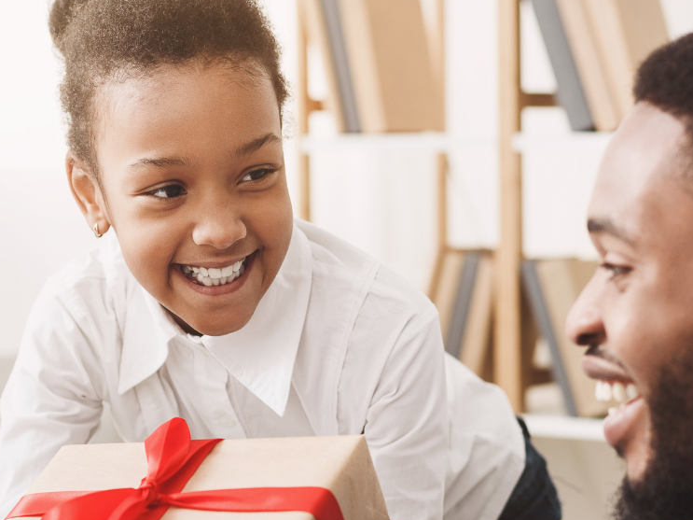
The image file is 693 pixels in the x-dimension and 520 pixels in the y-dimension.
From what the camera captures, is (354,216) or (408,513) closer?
(408,513)

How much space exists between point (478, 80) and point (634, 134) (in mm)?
2364

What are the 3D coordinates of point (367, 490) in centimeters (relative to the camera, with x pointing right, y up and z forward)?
(2, -17, 102)

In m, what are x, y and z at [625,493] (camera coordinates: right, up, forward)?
(0.17, -0.14, 0.84)

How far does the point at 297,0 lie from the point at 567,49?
21.9 inches

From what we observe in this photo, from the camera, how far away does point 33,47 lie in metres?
2.36

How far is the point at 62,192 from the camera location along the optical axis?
94.7 inches

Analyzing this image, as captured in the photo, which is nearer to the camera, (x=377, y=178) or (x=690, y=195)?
(x=690, y=195)

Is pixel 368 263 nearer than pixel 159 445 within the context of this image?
No

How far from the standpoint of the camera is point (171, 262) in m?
1.43

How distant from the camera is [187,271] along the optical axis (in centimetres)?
145

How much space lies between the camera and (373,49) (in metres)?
2.66

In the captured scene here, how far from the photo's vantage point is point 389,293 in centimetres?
155

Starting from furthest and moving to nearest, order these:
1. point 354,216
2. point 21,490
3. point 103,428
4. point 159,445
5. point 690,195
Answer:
point 354,216, point 103,428, point 21,490, point 159,445, point 690,195

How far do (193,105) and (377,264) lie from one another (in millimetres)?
339

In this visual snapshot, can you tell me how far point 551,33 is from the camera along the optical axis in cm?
245

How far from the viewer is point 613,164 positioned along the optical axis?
2.69ft

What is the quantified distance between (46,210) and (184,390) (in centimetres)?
93

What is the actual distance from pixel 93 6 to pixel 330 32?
122cm

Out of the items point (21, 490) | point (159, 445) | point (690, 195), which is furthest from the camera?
point (21, 490)

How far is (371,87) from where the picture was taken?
2.67m

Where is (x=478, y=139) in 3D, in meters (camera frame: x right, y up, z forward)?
(0.24, 0.22, 2.54)

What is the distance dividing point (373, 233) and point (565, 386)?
2.43 ft
